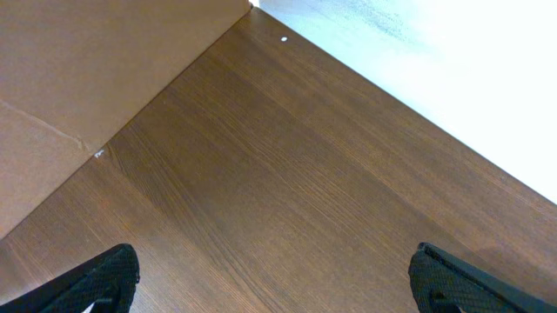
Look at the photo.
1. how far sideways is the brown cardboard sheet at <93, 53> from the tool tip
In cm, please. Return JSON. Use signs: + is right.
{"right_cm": -26.1}
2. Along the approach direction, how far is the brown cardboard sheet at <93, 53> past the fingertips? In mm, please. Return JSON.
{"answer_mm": 345}
